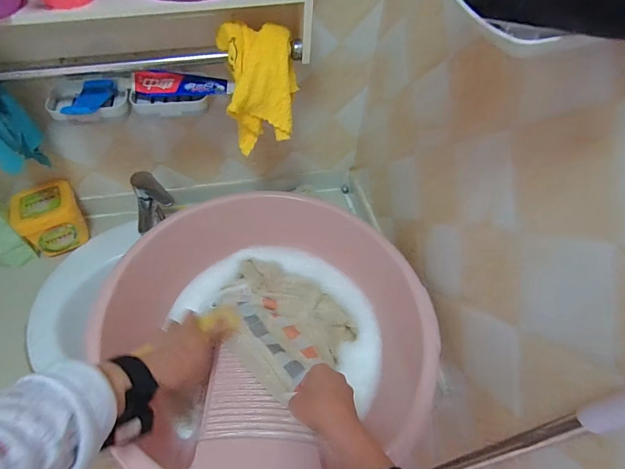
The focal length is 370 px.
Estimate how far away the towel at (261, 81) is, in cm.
58.5
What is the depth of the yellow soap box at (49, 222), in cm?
80.1
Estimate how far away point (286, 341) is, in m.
0.580
